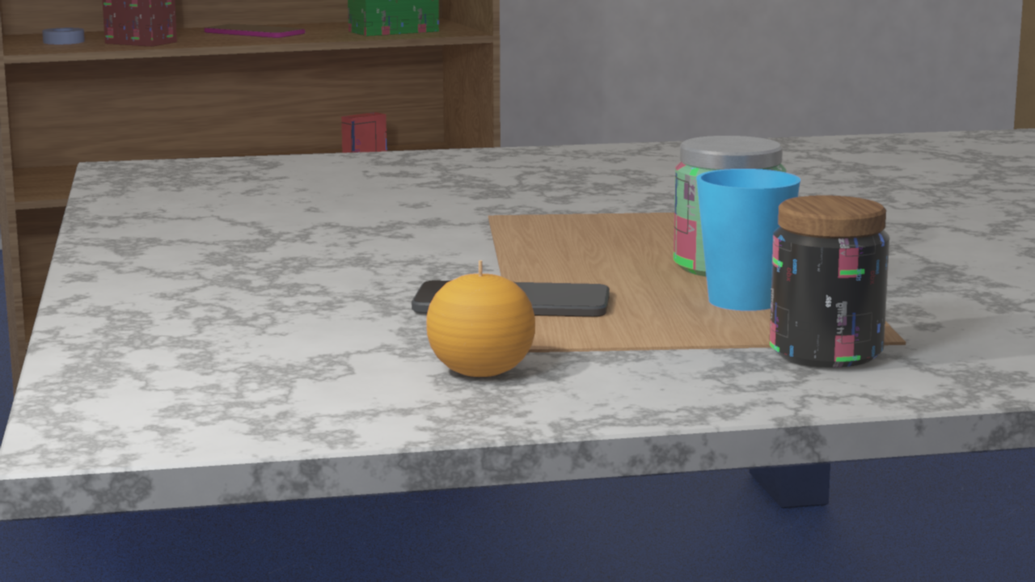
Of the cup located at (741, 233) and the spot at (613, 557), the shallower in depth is the cup located at (741, 233).
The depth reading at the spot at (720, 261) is 4.2 feet.
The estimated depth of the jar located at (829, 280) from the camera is 3.7 feet.
